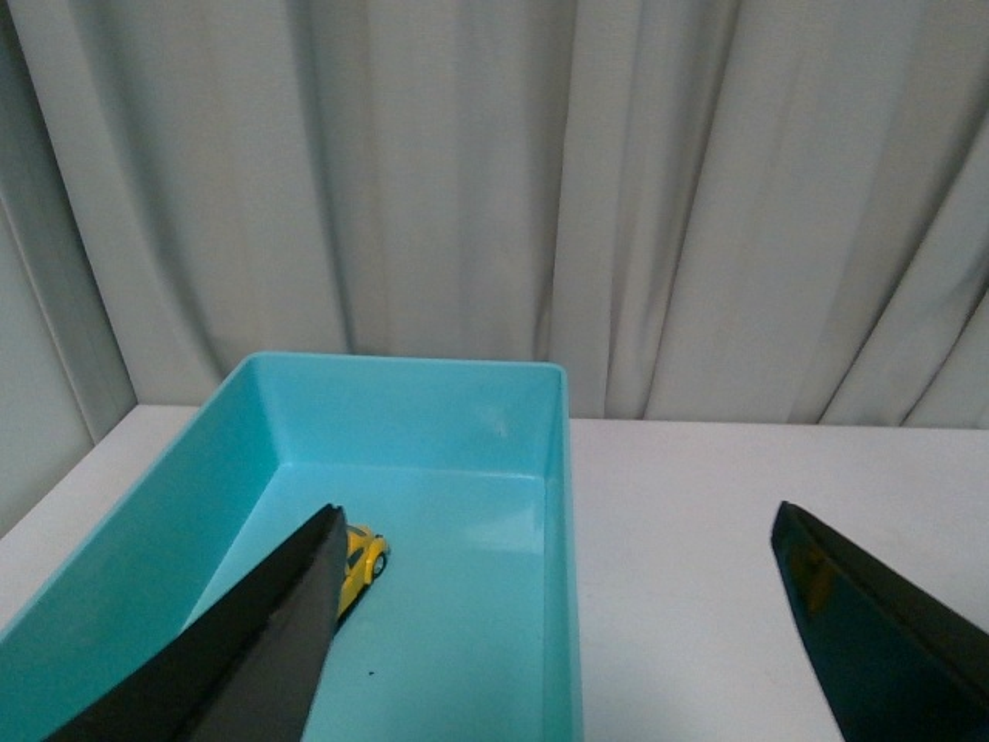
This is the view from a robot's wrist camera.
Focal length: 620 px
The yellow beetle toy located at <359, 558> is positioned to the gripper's left.
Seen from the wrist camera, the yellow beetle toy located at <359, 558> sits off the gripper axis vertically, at 21.9 cm down.
